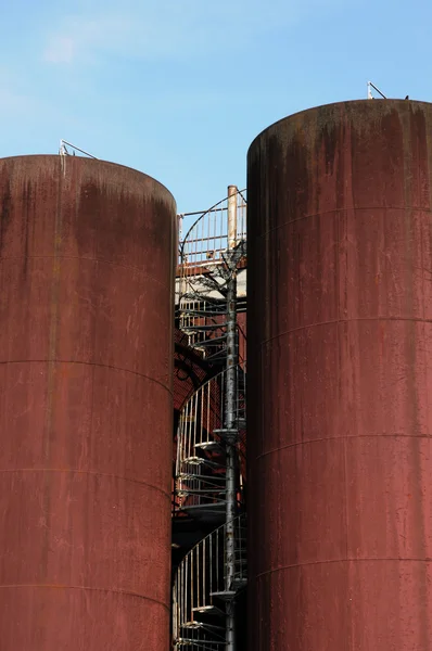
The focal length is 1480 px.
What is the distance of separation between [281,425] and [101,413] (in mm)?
3697

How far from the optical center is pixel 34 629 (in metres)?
27.4

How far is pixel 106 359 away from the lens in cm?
2969

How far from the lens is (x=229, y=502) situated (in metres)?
33.7

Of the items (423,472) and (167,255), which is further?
(167,255)

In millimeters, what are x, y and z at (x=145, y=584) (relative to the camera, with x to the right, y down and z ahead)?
(-1376, 5088, 29188)

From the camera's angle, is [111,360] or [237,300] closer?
[111,360]

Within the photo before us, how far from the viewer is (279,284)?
29188mm

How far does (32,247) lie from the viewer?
30.0 m

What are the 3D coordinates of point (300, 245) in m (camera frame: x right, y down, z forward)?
(1.64, -1.56, 28.97)

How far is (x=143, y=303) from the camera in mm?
30750

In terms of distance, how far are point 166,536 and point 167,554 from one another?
14.9 inches

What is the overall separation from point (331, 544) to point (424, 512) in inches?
69.5

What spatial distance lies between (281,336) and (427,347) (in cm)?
293

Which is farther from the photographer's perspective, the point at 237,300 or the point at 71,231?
the point at 237,300

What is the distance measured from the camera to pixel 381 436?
88.5 feet

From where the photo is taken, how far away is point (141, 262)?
101 feet

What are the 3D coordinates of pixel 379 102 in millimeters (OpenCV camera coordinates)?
(3213, -4387, 29203)

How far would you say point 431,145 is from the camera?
29047mm

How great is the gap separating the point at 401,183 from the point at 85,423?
25.3 feet

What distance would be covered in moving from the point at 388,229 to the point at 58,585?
9140mm
